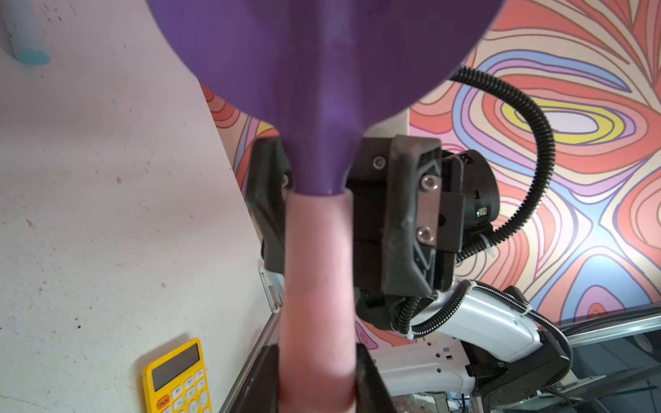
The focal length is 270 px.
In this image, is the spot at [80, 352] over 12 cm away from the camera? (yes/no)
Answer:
yes
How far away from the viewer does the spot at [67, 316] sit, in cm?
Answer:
about 22.3 cm
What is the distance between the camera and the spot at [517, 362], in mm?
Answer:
about 353 mm
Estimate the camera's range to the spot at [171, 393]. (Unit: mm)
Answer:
about 282 mm
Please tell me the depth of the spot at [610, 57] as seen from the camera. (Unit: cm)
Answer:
about 57.2 cm
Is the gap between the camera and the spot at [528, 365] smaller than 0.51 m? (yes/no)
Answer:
yes
